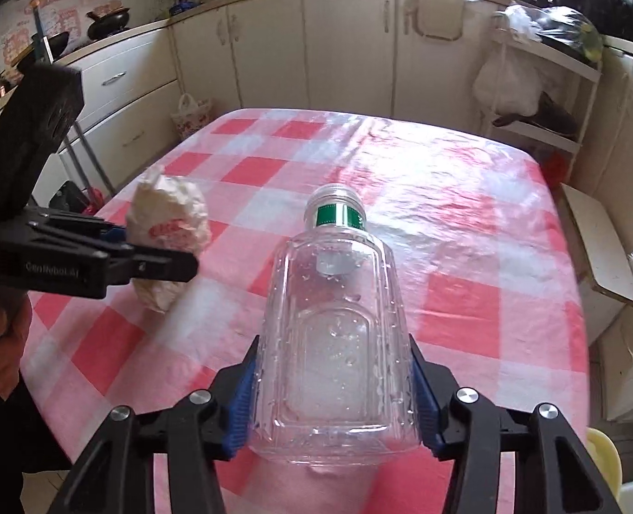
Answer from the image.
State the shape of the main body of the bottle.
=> It is roughly a rectangular block with rounded edges, narrowing at the shoulders to a round neck.
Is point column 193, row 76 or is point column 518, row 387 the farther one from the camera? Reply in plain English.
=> Point column 193, row 76 is further away.
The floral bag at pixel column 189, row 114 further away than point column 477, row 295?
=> yep
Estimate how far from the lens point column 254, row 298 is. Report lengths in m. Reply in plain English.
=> It's about 0.180 m away.
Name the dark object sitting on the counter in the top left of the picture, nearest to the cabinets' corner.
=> A black pan
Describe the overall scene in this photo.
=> A gripper holds a clear, empty plastic bottle above a table covered with a shiny red and white checked cloth. Another gripper on the left holds a crumpled, whitish paper item. Pale kitchen cabinets line the background, with a white shelf holding plastic bags on the right.
